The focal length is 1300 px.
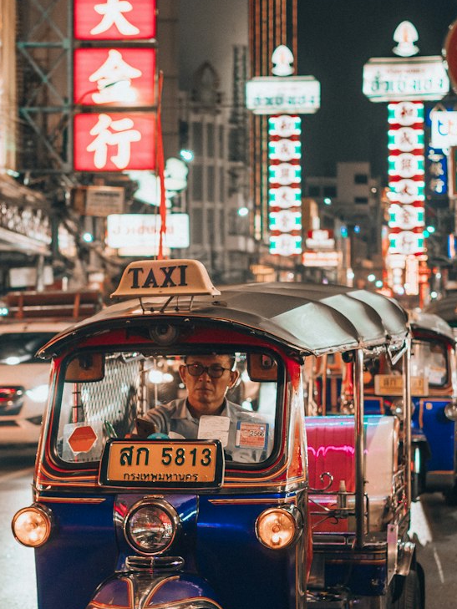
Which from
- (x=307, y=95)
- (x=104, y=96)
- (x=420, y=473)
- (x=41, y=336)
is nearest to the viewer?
(x=420, y=473)

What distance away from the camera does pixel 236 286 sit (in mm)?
6553

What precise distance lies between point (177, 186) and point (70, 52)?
86.5ft

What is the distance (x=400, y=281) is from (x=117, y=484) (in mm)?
71946

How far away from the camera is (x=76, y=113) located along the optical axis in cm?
3509

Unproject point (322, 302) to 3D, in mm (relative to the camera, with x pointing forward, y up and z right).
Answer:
(6358, 8, 459)

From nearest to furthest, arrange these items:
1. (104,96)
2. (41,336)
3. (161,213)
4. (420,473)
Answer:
(161,213) < (420,473) < (41,336) < (104,96)

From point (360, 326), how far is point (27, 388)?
12.0 metres

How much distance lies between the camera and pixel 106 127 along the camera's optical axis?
114ft

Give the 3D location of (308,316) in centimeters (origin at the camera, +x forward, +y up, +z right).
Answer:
(596, -5, 37)

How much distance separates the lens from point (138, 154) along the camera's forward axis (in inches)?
1377

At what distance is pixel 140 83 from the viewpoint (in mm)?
34785

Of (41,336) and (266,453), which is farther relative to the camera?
(41,336)

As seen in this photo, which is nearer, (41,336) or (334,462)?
(334,462)

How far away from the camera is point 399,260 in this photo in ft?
231

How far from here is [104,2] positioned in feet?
113

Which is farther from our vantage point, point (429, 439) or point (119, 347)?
point (429, 439)

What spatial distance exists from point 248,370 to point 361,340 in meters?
0.96

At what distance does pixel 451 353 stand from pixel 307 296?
8.52 metres

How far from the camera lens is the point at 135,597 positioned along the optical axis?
4.87m

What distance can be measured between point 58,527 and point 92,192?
3389 cm

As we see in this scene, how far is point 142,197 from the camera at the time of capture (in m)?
55.5

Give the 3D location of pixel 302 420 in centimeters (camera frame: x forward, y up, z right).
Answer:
(557, -50, 31)
